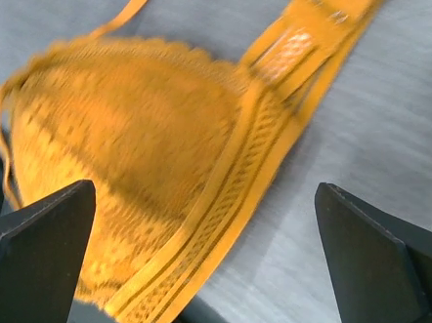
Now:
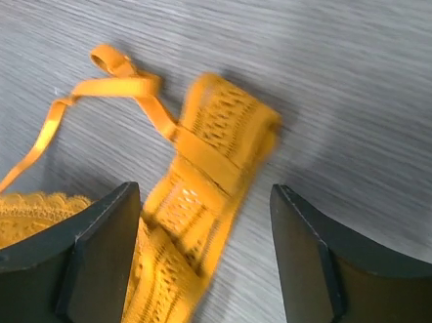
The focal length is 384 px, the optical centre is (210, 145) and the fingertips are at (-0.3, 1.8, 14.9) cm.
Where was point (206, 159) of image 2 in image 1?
out of view
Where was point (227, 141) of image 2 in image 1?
out of view
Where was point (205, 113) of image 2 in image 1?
out of view
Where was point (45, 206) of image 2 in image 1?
[142, 48]
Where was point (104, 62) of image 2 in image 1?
out of view
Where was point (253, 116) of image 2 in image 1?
out of view
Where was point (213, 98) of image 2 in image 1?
out of view
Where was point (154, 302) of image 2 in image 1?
[248, 148]
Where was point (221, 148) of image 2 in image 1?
out of view
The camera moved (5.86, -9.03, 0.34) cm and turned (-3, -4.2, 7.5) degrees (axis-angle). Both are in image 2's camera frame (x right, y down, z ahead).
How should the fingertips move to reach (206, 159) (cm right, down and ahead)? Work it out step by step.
In image 1: out of view, so can't triangulate
Estimated depth ≈ 15.6 cm
Right of the camera = (x − centre x) × depth / focal length = (206 − 210) × 15.6 / 384 = -0.2 cm
Down from the camera = (y − centre y) × depth / focal length = (159 − 145) × 15.6 / 384 = 0.6 cm
From the fingertips = (right, down, depth) − fingertips = (-0.2, 0.6, 15.6) − (-0.3, 1.8, 14.9) = (0.1, -1.2, 0.7) cm
Between the fingers? maybe
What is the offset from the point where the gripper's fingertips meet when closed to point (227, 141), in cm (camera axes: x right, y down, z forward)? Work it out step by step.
In image 1: out of view, so can't triangulate
Estimated depth ≈ 14.6 cm
Right of the camera = (x − centre x) × depth / focal length = (227 − 210) × 14.6 / 384 = 0.6 cm
Down from the camera = (y − centre y) × depth / focal length = (141 − 145) × 14.6 / 384 = -0.2 cm
From the fingertips = (right, down, depth) − fingertips = (0.6, -0.2, 14.6) − (-0.3, 1.8, 14.9) = (0.9, -2.0, -0.3) cm
Between the fingers? maybe
